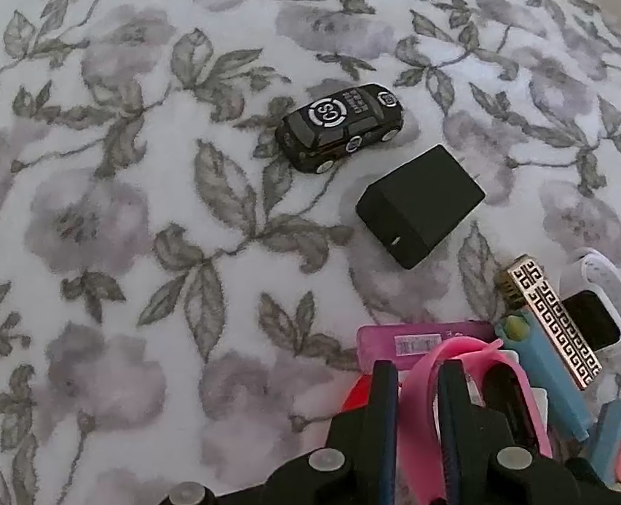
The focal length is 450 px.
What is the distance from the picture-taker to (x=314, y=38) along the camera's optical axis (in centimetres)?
26.0

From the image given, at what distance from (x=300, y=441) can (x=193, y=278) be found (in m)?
0.09

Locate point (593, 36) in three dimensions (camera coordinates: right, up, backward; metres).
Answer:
(0.253, 0.209, -0.321)

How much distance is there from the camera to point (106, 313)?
196 millimetres

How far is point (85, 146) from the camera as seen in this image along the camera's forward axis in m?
0.22

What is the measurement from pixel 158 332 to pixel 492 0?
1.140 ft

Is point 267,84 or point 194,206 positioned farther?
point 267,84

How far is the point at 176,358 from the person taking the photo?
193 mm

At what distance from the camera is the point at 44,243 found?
0.661 feet

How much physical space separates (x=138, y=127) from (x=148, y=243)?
0.07m

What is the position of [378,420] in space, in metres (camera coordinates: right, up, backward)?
(0.013, -0.035, -0.088)

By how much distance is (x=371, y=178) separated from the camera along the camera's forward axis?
0.775 feet

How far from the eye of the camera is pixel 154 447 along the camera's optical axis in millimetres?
179

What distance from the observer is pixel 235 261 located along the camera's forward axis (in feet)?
0.69

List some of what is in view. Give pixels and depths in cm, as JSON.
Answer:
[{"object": "pink watch", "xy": [491, 385], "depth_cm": 12.8}, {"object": "black toy car", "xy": [341, 127], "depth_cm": 21.5}]

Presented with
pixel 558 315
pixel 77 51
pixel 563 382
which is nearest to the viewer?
pixel 563 382

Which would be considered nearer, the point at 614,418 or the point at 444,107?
the point at 614,418
